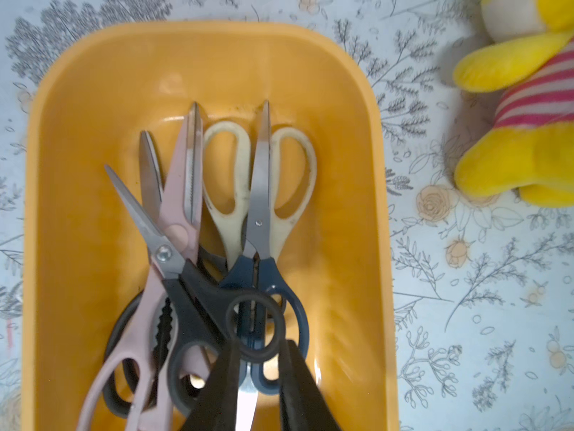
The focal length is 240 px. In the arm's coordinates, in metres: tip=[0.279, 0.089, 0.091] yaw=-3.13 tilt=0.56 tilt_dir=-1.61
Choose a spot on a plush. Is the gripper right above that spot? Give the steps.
Plush: pixel (540, 151)
Going straight down, the gripper lands at: (258, 320)
Offset right in the picture ≈ 0.160 m
Offset up in the picture ≈ 0.089 m
Picture right, in the arm's axes = (cos(yaw), sin(yaw)) = (cos(-3.13), sin(-3.13)) = (-1.000, -0.012)
Picture up, in the arm's axes = (-sin(yaw), cos(yaw)) = (0.012, -1.000)
Move = offset right * picture right + offset up * picture up = 0.160 * (-1.000, -0.012) + 0.089 * (0.012, -1.000) = (-0.159, -0.091) m
Goal = tip + move = (0.279, 0.089) + (-0.159, -0.091) = (0.120, -0.002) m
Length of the move = sqrt((-0.159)^2 + (-0.091)^2) = 0.183 m
Lined up (within 0.02 m)? 0.183 >= 0.02, so no
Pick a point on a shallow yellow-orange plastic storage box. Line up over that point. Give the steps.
Shallow yellow-orange plastic storage box: pixel (124, 84)
Going straight down, the gripper lands at: (258, 320)
Offset right in the picture ≈ -0.075 m
Offset up in the picture ≈ 0.121 m
Picture right, in the arm's axes = (cos(yaw), sin(yaw)) = (cos(-3.13), sin(-3.13)) = (-1.000, -0.012)
Picture up, in the arm's axes = (-sin(yaw), cos(yaw)) = (0.012, -1.000)
Move = offset right * picture right + offset up * picture up = -0.075 * (-1.000, -0.012) + 0.121 * (0.012, -1.000) = (0.076, -0.120) m
Goal = tip + move = (0.279, 0.089) + (0.076, -0.120) = (0.355, -0.031) m
Length of the move = sqrt(0.076^2 + (-0.120)^2) = 0.142 m
Lined up before the move (within 0.02 m)? 0.142 >= 0.02, so no
